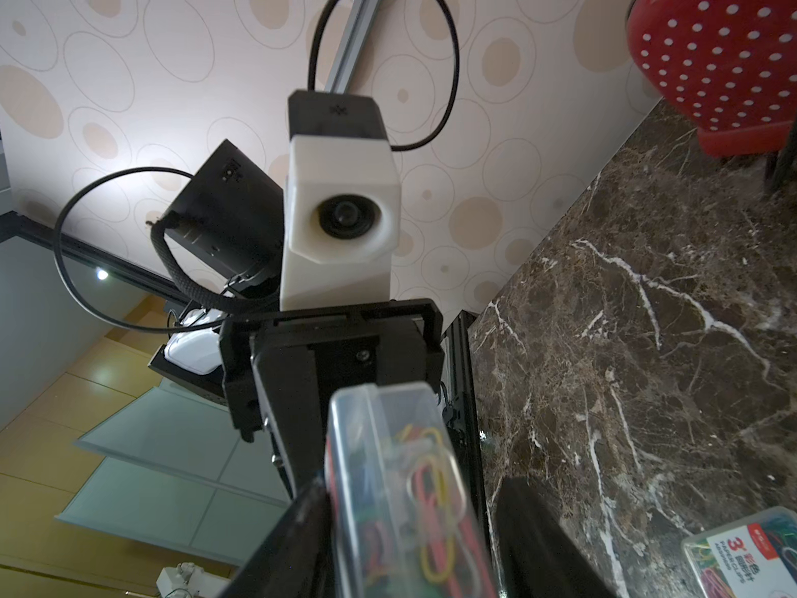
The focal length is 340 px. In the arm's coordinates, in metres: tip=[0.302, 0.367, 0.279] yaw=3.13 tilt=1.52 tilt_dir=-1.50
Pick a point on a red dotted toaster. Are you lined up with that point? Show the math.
Red dotted toaster: at (728, 56)
Going straight down, the gripper lands: below the image
Gap right in the image ≈ 0.213 m
Gap up in the image ≈ 0.250 m
Image right, in the arm's axes = (cos(yaw), sin(yaw)) = (cos(3.13), sin(3.13)) = (-1.000, 0.012)
Image up, in the arm's axes = (-sin(yaw), cos(yaw)) = (-0.012, -1.000)
Move = gap right · image right + gap up · image up = 0.213 · (-1.000, 0.012) + 0.250 · (-0.012, -1.000) = (-0.216, -0.247) m
Target = tip + move = (0.302, 0.367) + (-0.216, -0.247) = (0.086, 0.120) m
Length of the move = √((-0.216)² + (-0.247)²) = 0.328 m
Lined up (within 0.02 m)? 0.328 ≥ 0.02, so no
